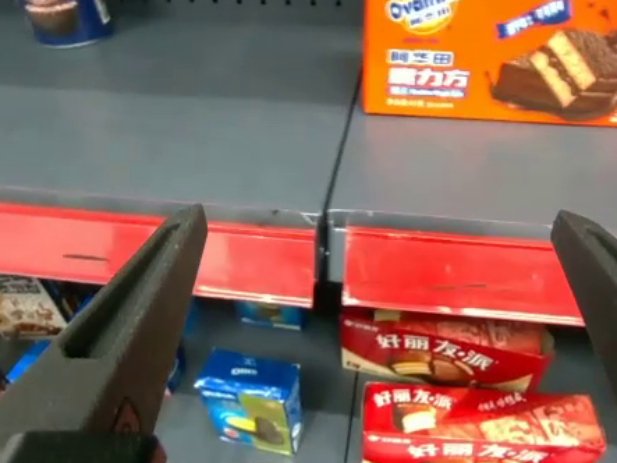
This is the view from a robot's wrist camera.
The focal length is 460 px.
<question>What's the distance from my viewpoint to the orange wafer box at (518, 48)? Answer in a sentence.</question>
<answer>The orange wafer box at (518, 48) sits about 22.3 centimeters away.</answer>
<question>which of the spot at pixel (600, 296) and the spot at pixel (369, 212) does the camera see from farther away
Answer in a sentence.</question>
<answer>The spot at pixel (369, 212), it's more distant.</answer>
<question>depth from camera for the spot at pixel (472, 279)
Tell me briefly.</question>
<answer>About 19.0 centimeters from the camera.</answer>
<question>Quick one: depth of the spot at pixel (464, 444)? Answer in a sentence.</question>
<answer>That's 39.3 centimeters.</answer>
<question>Give me the range from the camera to the spot at pixel (471, 95). Answer in a sentence.</question>
<answer>The spot at pixel (471, 95) sits about 24.5 centimeters away.</answer>
<question>From the camera, how far is the spot at pixel (426, 28)? Answer in a sentence.</question>
<answer>It's 22.7 centimeters away.</answer>
